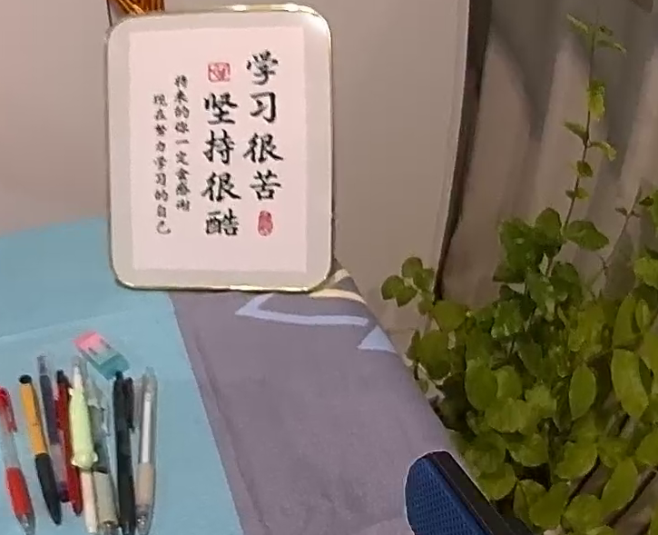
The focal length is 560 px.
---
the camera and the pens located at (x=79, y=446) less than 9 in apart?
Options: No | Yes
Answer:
No
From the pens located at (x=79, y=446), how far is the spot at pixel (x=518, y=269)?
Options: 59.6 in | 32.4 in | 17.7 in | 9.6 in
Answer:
17.7 in
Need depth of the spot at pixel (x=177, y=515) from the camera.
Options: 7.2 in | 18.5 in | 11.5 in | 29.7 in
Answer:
11.5 in
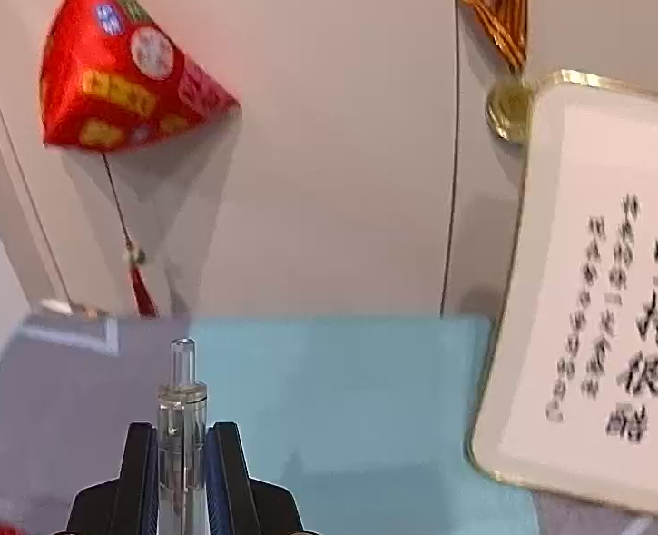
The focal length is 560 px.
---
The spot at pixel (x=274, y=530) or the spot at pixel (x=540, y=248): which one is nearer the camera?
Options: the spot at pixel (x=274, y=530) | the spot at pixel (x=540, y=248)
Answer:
the spot at pixel (x=274, y=530)
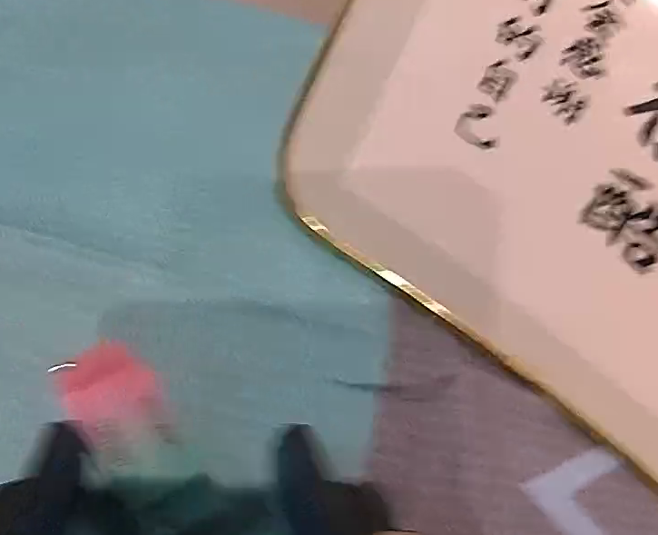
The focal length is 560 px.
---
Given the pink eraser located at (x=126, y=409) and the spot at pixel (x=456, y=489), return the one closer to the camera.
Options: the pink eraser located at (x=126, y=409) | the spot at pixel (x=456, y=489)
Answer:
the pink eraser located at (x=126, y=409)
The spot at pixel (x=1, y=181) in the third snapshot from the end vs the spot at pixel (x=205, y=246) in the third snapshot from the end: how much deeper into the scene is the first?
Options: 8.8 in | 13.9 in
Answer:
8.8 in
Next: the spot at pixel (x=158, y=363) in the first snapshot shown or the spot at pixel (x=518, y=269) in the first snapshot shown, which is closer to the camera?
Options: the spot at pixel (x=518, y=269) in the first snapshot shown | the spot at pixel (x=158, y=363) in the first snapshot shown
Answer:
the spot at pixel (x=158, y=363) in the first snapshot shown
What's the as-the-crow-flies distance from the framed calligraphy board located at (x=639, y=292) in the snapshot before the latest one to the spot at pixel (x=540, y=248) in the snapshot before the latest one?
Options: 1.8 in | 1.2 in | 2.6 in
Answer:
2.6 in
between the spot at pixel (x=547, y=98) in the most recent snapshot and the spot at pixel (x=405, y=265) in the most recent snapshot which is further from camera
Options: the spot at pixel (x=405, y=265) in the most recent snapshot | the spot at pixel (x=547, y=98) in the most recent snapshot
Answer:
the spot at pixel (x=405, y=265) in the most recent snapshot
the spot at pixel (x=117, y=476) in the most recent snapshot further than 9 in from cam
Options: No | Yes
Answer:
No
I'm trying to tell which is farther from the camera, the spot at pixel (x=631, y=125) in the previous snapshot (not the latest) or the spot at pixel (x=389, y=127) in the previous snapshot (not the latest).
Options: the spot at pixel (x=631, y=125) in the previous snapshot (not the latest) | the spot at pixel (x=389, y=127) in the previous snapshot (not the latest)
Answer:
the spot at pixel (x=389, y=127) in the previous snapshot (not the latest)
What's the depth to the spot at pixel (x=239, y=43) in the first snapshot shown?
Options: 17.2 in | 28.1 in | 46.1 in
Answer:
17.2 in
